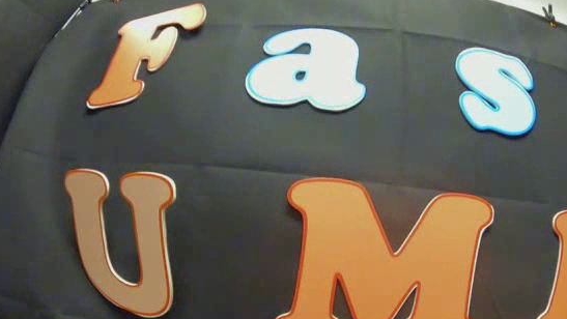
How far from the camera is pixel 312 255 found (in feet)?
1.75

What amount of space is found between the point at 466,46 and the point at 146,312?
3.158 ft

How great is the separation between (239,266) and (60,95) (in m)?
0.70

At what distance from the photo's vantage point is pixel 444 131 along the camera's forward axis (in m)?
0.60

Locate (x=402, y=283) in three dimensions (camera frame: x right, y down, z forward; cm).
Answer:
(20.0, 23.4, 49.7)

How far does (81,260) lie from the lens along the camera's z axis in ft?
1.84

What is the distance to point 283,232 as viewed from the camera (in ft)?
1.83

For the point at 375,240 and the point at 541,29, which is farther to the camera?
the point at 541,29

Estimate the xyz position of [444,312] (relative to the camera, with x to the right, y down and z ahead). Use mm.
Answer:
(278, 296, 470)

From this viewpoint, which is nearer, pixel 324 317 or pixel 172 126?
pixel 324 317

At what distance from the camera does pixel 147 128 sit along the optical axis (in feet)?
2.17

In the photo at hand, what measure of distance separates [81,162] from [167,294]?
14.99 inches

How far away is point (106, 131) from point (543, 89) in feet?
3.37

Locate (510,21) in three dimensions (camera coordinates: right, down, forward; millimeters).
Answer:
(618, -492, 718)

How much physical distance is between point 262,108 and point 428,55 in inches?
15.64

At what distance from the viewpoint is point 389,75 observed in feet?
2.17

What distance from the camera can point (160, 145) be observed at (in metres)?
0.64

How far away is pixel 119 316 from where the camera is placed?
1.771ft

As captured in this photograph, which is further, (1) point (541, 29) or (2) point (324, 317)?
(1) point (541, 29)

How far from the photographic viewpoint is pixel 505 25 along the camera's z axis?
711 mm

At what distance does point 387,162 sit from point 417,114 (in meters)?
0.14
